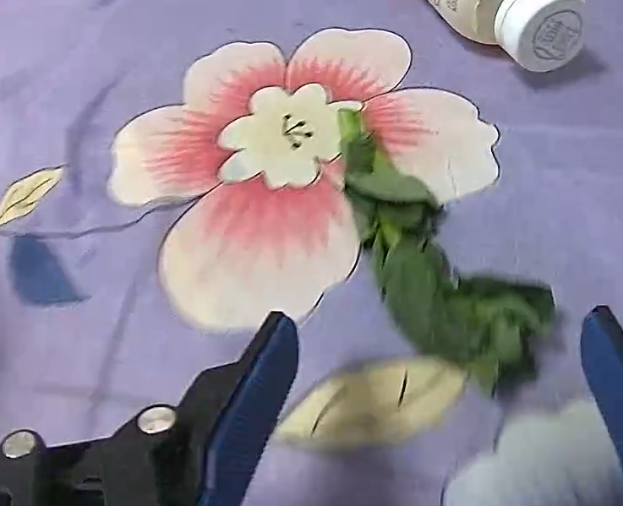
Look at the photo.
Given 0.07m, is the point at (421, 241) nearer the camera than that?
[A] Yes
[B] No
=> B
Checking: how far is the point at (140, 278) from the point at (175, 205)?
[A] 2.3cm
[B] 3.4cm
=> B
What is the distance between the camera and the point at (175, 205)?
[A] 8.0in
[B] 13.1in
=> A
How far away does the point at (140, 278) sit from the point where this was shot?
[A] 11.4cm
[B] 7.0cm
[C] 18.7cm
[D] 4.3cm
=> C
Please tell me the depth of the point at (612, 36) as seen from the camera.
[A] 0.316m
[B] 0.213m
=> B
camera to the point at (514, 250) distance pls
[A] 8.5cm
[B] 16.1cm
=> B
